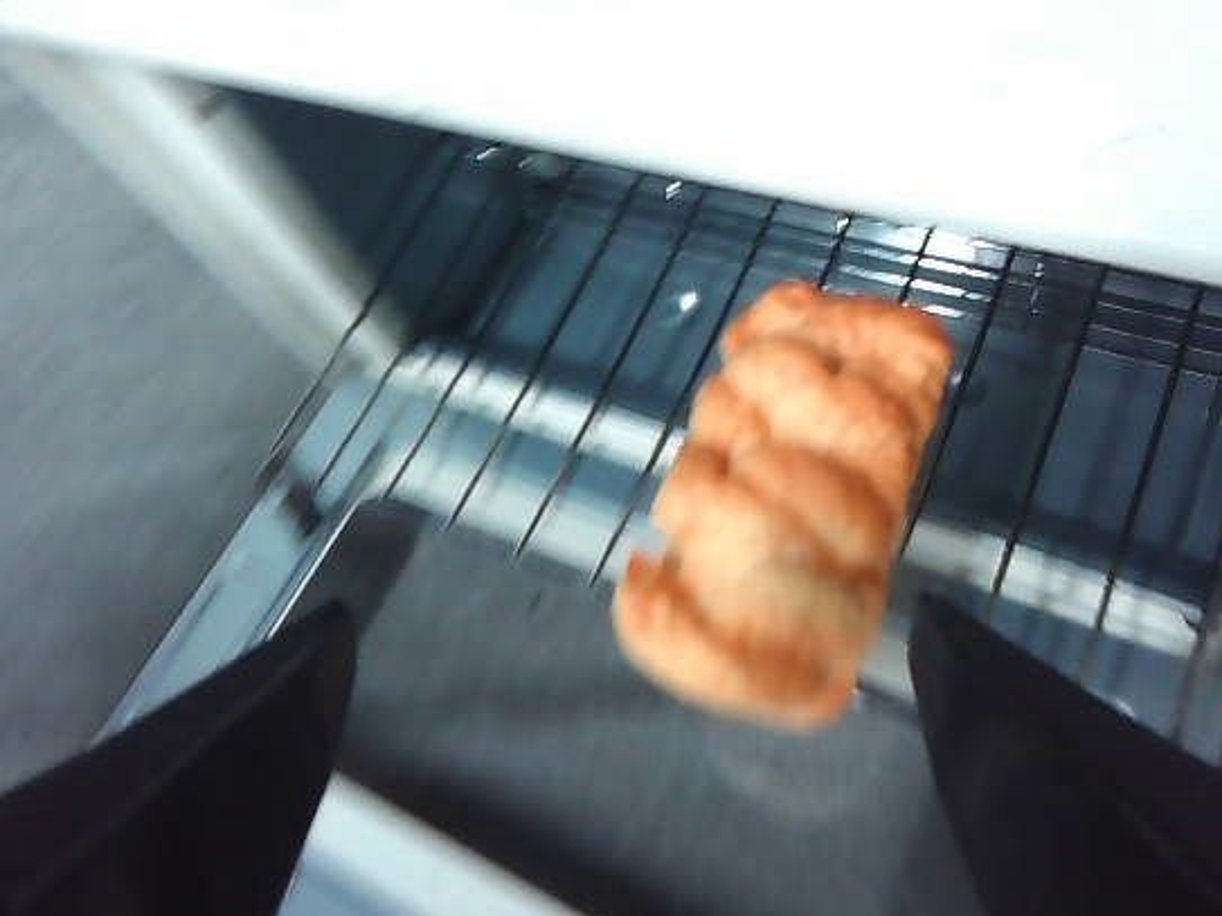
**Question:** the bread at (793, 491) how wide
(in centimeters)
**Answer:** 5.2 cm.

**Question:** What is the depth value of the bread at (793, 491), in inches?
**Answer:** 8.4 in.

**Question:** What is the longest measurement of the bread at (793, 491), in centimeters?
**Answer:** 9.8 cm.

